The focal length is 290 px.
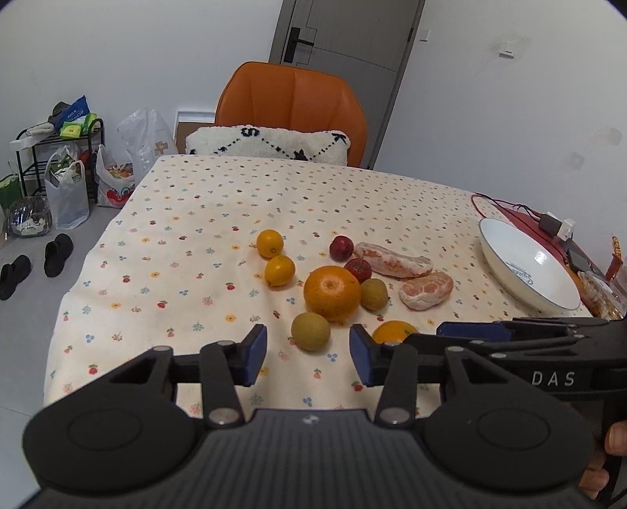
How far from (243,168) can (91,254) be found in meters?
0.269

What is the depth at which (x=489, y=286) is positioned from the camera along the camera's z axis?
319 mm

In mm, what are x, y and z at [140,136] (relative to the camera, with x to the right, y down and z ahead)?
(-905, -667, 1262)

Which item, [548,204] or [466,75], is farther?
[466,75]

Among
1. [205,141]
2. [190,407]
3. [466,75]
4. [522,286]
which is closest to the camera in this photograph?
[190,407]

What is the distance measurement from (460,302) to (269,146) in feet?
2.021

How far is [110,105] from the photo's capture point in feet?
4.186

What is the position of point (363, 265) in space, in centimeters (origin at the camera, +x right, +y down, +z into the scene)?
(4.8, 0.3, 25.8)

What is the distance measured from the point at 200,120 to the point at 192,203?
1488 millimetres

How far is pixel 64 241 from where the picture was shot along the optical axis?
1.050 m

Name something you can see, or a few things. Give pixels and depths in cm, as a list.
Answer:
- white plate [525, 266]: 37.9 cm
- orange chair [292, 98]: 81.5 cm

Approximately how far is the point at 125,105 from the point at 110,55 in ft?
1.213

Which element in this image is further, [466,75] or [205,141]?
[466,75]

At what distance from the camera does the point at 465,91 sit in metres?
1.144

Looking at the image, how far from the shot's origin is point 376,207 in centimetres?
40.9

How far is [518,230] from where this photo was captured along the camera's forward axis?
1.340 ft

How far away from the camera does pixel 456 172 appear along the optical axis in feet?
4.245

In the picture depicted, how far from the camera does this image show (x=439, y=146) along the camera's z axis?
1390 millimetres
